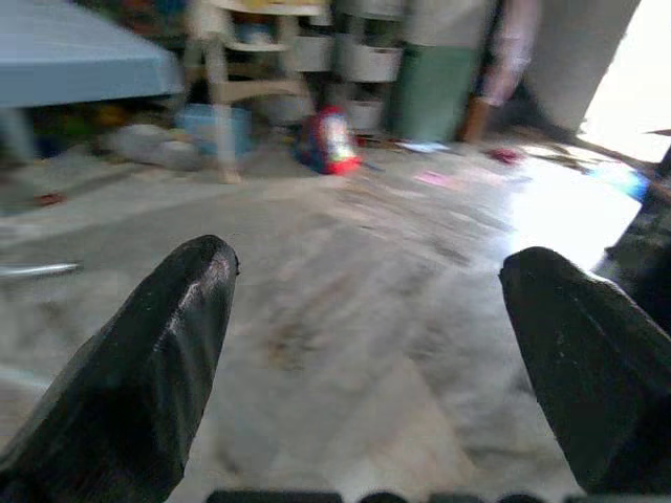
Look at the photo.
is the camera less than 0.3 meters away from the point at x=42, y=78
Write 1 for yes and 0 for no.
0

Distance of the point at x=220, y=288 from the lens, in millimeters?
The camera is 90 millimeters from the point at x=220, y=288.

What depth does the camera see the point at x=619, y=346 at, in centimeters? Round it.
6 centimeters or so.

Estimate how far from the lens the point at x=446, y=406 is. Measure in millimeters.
I'd say 997 millimeters.

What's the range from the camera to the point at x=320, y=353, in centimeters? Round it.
Estimated at 108 centimeters.

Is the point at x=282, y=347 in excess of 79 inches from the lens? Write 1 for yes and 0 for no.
0

